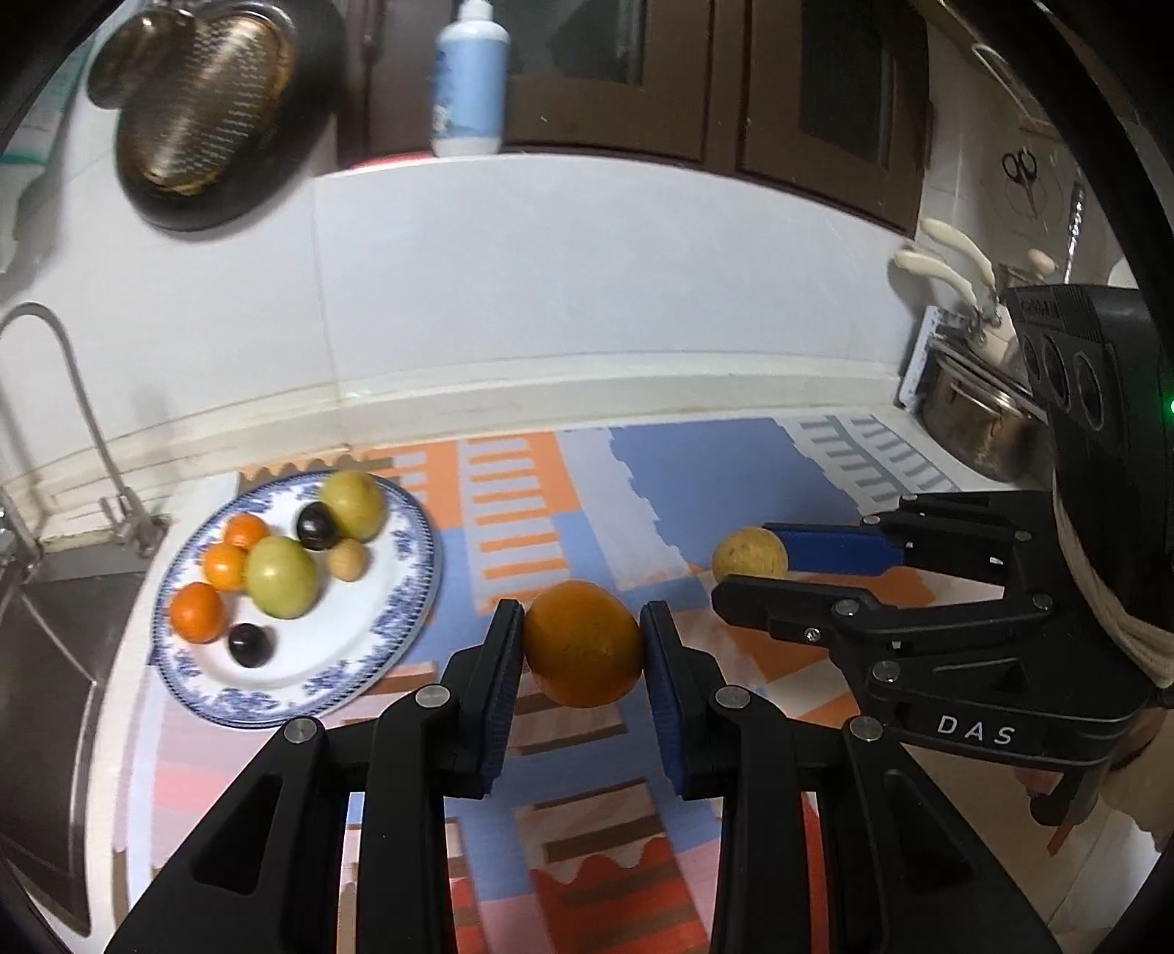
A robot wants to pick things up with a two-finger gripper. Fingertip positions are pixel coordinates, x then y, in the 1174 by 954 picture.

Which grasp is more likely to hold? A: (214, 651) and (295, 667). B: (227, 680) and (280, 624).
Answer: A

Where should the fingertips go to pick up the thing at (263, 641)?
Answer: [[214, 660], [298, 646]]

